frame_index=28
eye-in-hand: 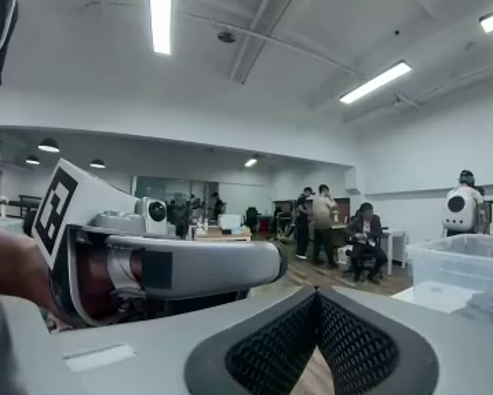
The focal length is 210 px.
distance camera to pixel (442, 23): 1.10 metres
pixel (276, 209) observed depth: 5.59 metres
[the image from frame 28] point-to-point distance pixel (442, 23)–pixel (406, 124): 2.06 metres
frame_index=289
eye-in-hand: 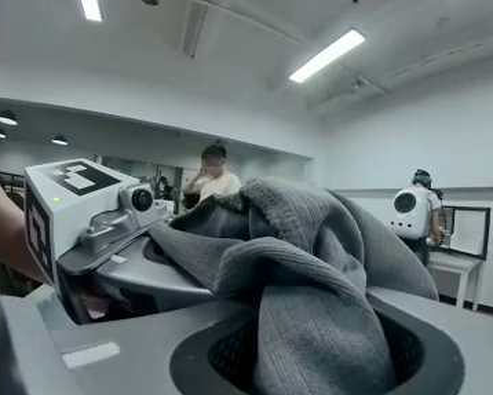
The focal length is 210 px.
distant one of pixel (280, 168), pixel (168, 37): pixel (280, 168)
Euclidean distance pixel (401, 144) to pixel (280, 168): 3.26 metres
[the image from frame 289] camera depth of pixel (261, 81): 3.55 metres
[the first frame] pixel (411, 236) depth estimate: 2.93 metres
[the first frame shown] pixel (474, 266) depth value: 0.28 metres
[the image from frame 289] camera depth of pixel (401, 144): 2.31 metres
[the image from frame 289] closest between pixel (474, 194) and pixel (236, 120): pixel (474, 194)
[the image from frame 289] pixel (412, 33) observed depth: 1.45 metres
